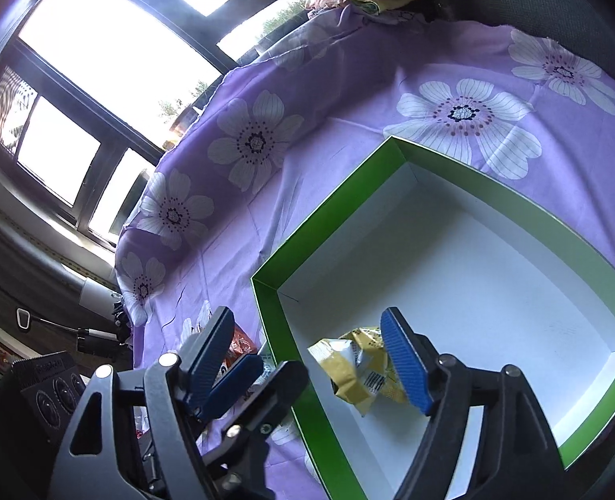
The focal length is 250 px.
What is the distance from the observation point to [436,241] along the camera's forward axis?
0.201 metres

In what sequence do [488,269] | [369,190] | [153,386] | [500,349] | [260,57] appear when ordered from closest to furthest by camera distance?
[153,386]
[500,349]
[488,269]
[369,190]
[260,57]

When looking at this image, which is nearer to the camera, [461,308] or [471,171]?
[471,171]

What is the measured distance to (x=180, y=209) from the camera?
58.5cm

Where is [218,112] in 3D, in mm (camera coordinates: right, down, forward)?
(-211, -323, 486)

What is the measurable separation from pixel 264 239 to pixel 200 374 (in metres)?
0.319

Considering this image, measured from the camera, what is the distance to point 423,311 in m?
0.181

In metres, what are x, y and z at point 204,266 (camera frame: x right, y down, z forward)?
(-0.221, 0.035, 0.496)

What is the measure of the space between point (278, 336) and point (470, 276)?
0.166m

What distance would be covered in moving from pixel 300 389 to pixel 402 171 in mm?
214

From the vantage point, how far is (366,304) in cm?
21.9

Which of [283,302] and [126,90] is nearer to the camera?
[283,302]

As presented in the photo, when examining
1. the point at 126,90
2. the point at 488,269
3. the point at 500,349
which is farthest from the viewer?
the point at 126,90

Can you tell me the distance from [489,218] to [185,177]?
0.625m

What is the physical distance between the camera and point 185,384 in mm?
61

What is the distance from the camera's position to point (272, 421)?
3.31 inches

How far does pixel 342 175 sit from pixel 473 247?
0.689 feet

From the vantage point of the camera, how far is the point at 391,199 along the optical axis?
0.239m

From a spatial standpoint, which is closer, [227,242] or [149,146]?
[227,242]

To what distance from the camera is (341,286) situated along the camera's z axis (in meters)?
0.245

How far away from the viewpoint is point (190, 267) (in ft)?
1.787

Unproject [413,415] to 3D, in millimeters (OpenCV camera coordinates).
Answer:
(81, 127, 144)

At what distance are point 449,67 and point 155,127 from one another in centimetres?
130.0
